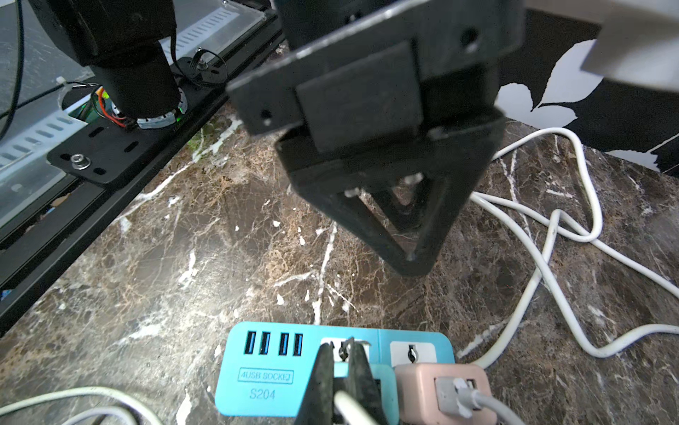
<question>Compare the point at (x=281, y=344) with the point at (x=465, y=295): which one is closer to the camera?
Options: the point at (x=465, y=295) | the point at (x=281, y=344)</question>
<answer>the point at (x=281, y=344)</answer>
<question>Tell me how far it is between the point at (x=564, y=362) and the point at (x=281, y=344).
Options: 14.8 cm | 25.2 cm</question>
<answer>25.2 cm</answer>
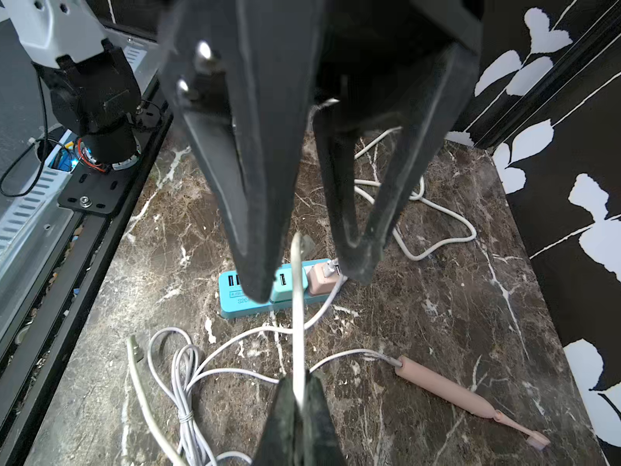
<question>Compare the point at (x=500, y=328) with the point at (x=345, y=449): which one is closer to the camera?
Options: the point at (x=500, y=328) | the point at (x=345, y=449)</question>
<answer>the point at (x=345, y=449)</answer>
<question>Tell me how far it is between the point at (x=77, y=369) and the point at (x=500, y=328).
Options: 58.5 cm | 125.9 cm</question>
<answer>58.5 cm</answer>
